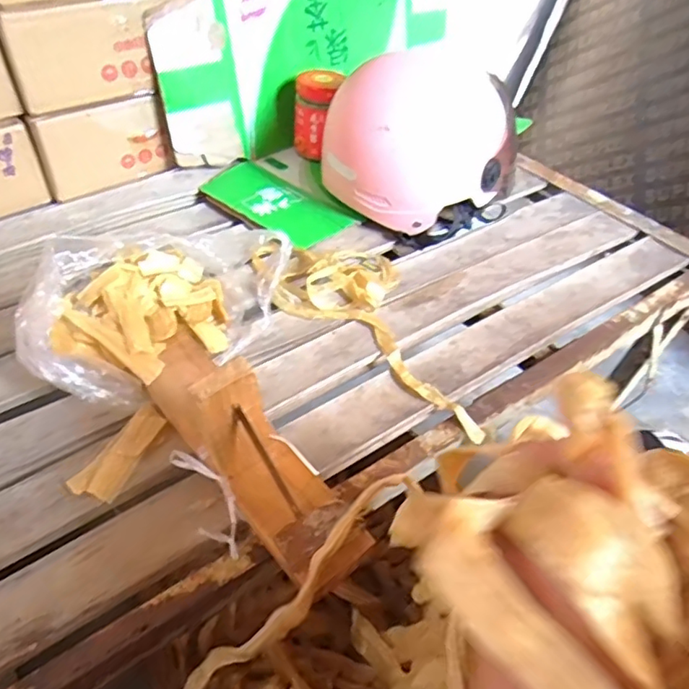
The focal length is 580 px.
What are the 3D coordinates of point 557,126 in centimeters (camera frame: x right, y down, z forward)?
(57.8, -59.2, 157.7)

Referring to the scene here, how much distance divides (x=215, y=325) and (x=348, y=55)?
1.745 ft

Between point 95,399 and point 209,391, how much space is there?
0.17 m

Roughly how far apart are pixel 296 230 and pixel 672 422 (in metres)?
0.84

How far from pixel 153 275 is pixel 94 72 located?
0.907 feet

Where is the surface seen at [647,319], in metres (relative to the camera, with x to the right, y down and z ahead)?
(0.331, -0.027, 0.636)

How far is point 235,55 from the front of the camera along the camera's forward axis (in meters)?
0.73

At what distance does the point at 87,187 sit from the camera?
739 mm

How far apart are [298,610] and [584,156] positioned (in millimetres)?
1390

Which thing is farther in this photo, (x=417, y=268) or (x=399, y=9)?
(x=399, y=9)

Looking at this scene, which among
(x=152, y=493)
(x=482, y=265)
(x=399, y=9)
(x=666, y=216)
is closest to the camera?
(x=152, y=493)

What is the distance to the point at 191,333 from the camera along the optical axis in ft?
1.78

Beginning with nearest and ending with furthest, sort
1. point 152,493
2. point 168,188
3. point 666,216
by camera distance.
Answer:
point 152,493, point 168,188, point 666,216

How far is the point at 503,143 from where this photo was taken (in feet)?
2.35

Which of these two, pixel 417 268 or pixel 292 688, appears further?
pixel 417 268

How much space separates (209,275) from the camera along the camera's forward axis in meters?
0.61

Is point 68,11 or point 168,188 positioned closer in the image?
point 68,11

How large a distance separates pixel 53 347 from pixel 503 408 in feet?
1.34

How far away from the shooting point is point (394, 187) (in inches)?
26.78

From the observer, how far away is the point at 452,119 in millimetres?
675

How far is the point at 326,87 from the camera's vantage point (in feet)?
2.51

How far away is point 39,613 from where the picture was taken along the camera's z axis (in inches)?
15.33

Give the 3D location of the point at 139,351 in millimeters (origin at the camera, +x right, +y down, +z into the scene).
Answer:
(-180, 6, 504)
